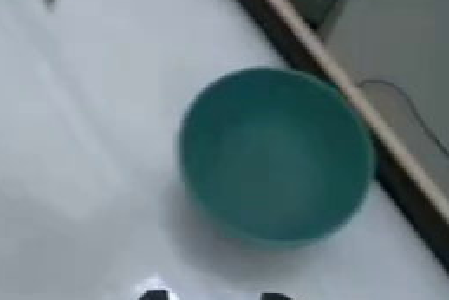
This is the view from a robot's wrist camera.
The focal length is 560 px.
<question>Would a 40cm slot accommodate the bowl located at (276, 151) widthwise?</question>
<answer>yes</answer>
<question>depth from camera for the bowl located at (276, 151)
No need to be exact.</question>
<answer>0.50m</answer>
